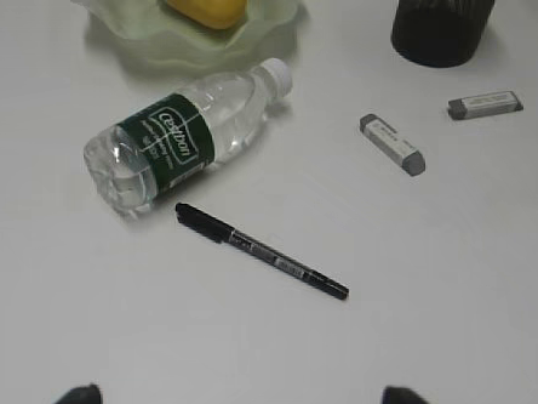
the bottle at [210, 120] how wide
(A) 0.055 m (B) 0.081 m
A

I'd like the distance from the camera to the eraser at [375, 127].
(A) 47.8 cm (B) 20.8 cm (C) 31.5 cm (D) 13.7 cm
A

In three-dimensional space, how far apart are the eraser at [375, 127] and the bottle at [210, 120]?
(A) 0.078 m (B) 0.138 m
B

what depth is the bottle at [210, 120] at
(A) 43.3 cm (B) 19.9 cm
A

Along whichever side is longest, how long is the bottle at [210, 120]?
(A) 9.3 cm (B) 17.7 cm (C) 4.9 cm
B

